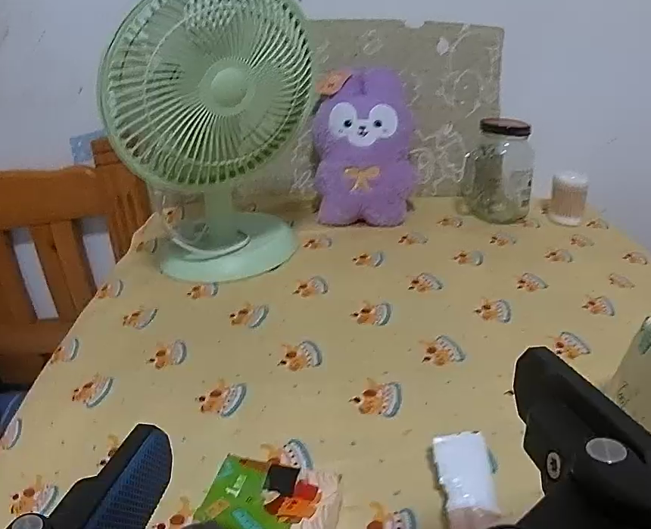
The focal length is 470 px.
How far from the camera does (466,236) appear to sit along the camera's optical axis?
583 mm

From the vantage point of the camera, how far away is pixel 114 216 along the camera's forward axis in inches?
27.00

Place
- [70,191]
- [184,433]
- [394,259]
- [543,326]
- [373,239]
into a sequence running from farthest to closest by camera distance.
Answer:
[70,191] → [373,239] → [394,259] → [543,326] → [184,433]

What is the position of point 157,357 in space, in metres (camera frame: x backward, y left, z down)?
(-0.384, 0.148, 0.079)

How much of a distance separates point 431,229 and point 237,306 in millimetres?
287

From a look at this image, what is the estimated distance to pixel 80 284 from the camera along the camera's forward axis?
0.741 meters

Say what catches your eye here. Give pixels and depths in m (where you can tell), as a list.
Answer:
- purple plush toy (364, 148): 0.587 m
- green desk fan (209, 110): 0.384 m
- small cotton swab container (568, 197): 0.600 m
- glass jar (500, 171)

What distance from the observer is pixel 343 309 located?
44.0cm

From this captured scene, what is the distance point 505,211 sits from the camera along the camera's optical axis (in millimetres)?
611

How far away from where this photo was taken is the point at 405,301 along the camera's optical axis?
1.464 ft

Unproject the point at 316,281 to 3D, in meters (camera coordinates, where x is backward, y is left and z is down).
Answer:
(-0.491, 0.010, 0.018)

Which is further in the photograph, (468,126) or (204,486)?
(468,126)

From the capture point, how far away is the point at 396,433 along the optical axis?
0.972 feet

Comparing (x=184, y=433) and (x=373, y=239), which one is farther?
(x=373, y=239)

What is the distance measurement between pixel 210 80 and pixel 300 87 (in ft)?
0.347

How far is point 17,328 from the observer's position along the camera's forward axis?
2.555ft

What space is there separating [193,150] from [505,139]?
0.399m

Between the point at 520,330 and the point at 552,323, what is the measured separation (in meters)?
0.036
